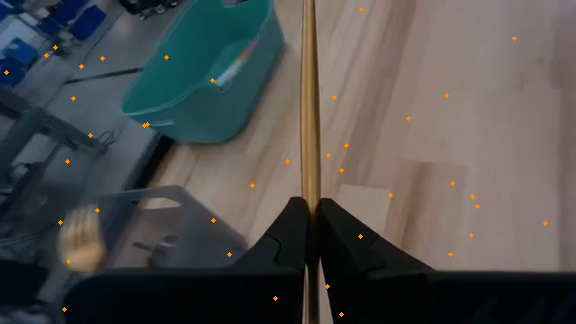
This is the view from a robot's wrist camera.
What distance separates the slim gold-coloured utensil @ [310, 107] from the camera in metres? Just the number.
0.11

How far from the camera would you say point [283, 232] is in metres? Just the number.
0.08

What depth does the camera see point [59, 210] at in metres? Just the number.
2.17

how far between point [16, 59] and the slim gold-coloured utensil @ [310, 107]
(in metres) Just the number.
5.77

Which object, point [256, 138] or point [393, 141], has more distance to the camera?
point [256, 138]

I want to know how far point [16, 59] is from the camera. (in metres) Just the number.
4.11

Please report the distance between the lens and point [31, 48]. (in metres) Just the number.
4.24

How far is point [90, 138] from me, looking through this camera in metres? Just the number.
2.29

